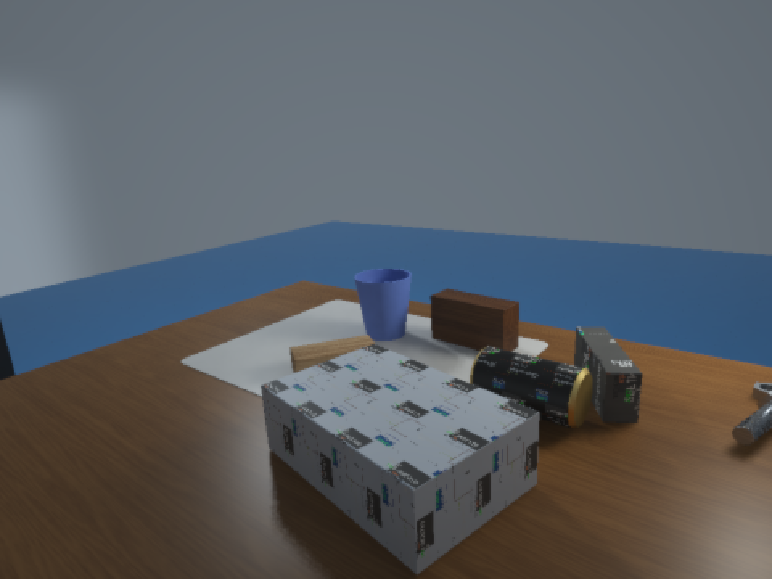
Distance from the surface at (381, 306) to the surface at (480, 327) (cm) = 15.3
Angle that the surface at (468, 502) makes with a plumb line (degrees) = 0
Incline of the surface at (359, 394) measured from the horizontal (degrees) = 0
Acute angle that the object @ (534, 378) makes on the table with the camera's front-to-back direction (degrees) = 51
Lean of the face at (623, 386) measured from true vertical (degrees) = 0
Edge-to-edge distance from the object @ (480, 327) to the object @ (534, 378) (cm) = 9.4
